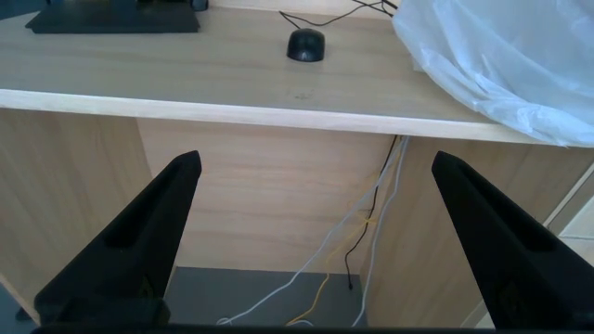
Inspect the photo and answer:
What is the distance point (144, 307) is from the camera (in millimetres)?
62

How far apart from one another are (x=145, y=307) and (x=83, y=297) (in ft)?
0.045

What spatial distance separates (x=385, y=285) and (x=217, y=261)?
0.636 m

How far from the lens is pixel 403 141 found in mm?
799

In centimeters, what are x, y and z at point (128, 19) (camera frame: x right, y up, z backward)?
(-25.5, 23.0, -44.1)

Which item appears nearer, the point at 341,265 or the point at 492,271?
the point at 492,271

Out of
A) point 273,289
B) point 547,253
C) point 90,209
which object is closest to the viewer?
point 547,253

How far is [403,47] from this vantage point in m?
0.476

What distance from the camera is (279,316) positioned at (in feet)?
3.448

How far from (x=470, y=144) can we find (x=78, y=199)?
745 millimetres

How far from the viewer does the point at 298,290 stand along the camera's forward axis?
1.108 meters

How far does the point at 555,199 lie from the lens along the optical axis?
37.8cm

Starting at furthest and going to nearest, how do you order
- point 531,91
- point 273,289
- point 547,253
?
1. point 273,289
2. point 531,91
3. point 547,253

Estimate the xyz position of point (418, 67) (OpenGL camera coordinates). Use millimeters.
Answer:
(156, 135, -379)

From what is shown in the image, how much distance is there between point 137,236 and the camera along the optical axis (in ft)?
0.281

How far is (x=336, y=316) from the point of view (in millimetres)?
1058

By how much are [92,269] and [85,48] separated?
0.392 metres

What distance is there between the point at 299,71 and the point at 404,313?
0.724 meters

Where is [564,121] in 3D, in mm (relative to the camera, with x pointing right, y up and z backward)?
(227, 43, -247)

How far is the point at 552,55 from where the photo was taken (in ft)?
0.806

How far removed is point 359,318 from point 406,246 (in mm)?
429

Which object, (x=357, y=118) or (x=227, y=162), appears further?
(x=227, y=162)

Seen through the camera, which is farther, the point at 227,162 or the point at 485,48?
the point at 227,162
